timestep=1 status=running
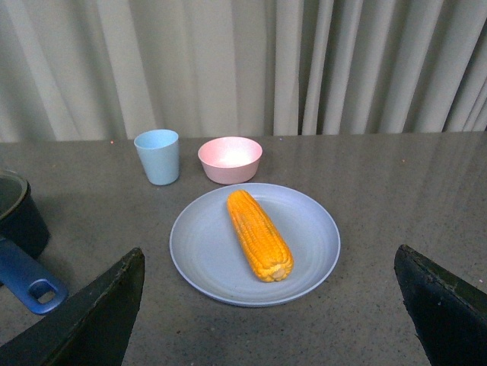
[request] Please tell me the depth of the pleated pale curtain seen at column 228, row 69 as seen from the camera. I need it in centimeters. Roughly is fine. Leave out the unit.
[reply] 62
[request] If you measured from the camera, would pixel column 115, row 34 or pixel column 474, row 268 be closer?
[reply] pixel column 474, row 268
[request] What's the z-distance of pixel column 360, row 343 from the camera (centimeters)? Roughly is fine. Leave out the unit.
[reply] 30
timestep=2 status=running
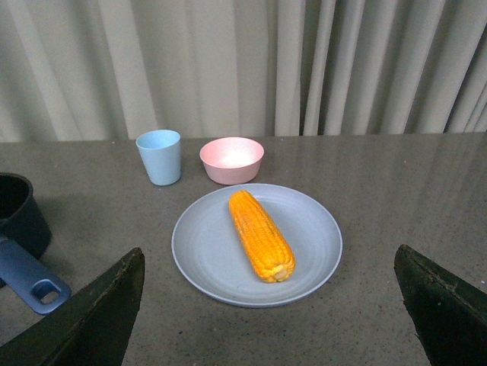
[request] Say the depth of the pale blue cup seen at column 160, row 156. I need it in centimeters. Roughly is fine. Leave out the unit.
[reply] 51
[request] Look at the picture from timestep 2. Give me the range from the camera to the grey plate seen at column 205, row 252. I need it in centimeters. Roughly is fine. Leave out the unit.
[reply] 40
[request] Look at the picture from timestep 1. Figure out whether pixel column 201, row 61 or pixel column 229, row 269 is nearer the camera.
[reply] pixel column 229, row 269
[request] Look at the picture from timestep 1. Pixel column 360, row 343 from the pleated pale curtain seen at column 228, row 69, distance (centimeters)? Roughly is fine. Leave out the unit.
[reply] 53
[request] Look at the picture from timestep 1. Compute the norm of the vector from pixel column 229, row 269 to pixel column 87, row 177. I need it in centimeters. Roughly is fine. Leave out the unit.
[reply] 36
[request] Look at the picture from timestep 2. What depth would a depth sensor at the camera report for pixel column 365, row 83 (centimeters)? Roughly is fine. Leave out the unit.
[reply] 67
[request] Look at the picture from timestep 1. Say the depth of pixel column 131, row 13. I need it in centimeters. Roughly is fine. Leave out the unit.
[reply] 56
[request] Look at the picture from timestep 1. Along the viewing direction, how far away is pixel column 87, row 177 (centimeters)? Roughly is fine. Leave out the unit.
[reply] 58
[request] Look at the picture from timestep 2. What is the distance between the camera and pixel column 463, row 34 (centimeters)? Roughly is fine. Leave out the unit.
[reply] 59
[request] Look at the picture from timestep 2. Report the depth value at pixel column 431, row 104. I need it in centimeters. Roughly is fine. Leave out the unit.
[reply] 69
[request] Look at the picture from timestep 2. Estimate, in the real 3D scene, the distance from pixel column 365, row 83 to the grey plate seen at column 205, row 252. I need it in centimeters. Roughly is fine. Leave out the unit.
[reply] 52
